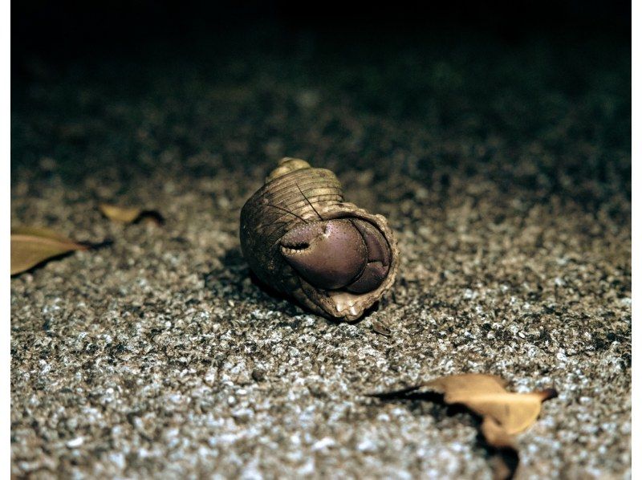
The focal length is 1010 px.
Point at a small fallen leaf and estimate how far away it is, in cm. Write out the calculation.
Pixel: (38, 247)
Edges: (11, 251), (91, 246)
Span in the image = √((91 - 11)² + (251 - 246)²) = 80 px
Actual span ≈ 2.5 cm
Distance = focal length · actual span / span in the image = 1010 · 2.5 / 80 = 31.6 cm
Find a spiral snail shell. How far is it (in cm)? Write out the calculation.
Pixel: (317, 242)
Edges: (259, 189), (379, 297)
Span in the image = √((379 - 259)² + (297 - 189)²) = 161 px
Actual span ≈ 4.4 cm
Distance = focal length · actual span / span in the image = 1010 · 4.4 / 161 = 27.6 cm
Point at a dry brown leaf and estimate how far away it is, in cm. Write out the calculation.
Pixel: (493, 399)
Edges: (424, 384), (538, 413)
Span in the image = √((538 - 424)² + (413 - 384)²) = 118 px
Actual span ≈ 3.0 cm
Distance = focal length · actual span / span in the image = 1010 · 3.0 / 118 = 25.7 cm
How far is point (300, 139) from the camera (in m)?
0.390
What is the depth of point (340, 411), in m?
0.256
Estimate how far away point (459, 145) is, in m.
0.379
